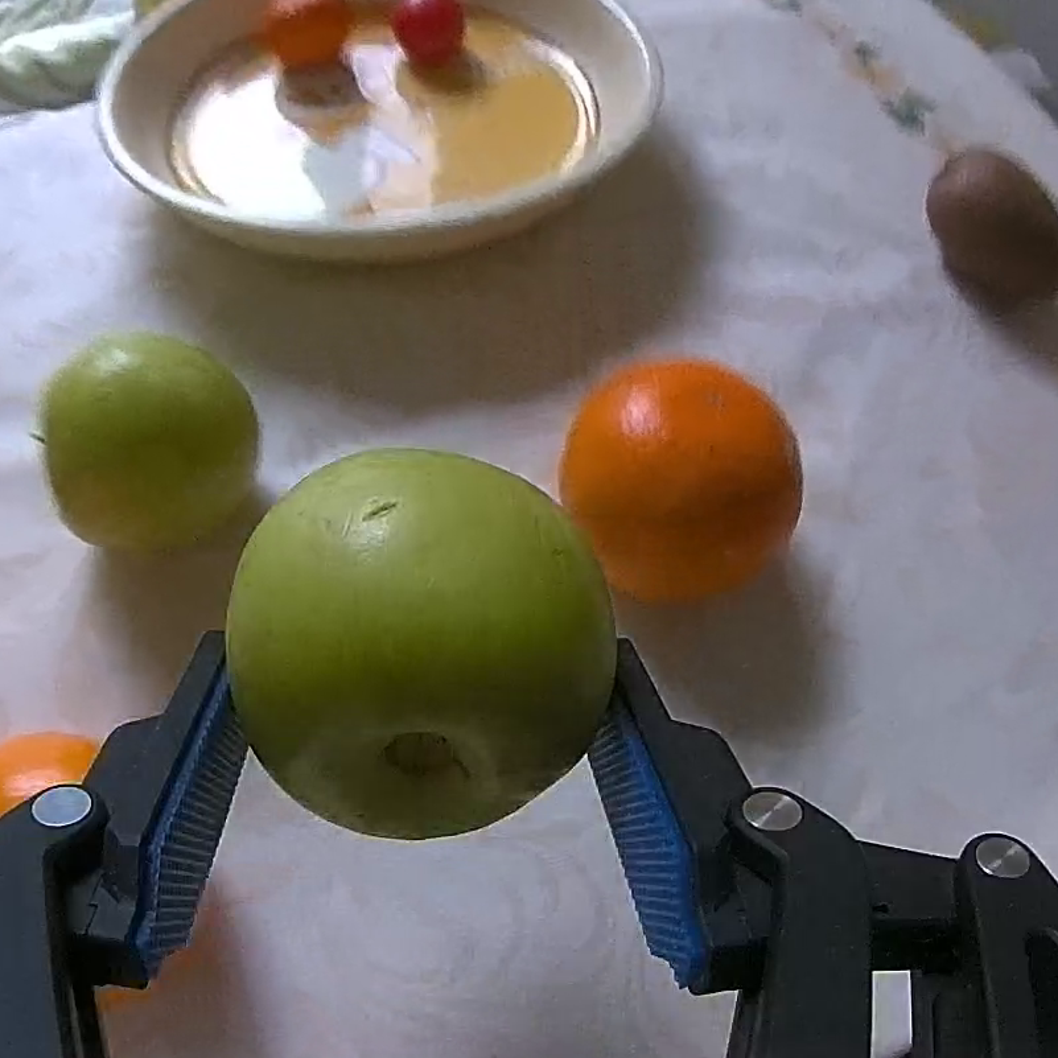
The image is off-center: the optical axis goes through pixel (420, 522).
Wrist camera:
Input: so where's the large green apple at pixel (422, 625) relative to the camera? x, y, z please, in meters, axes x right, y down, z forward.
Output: (0.000, 0.019, 0.087)
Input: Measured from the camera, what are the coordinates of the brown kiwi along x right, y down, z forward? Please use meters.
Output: (0.198, -0.073, 0.219)
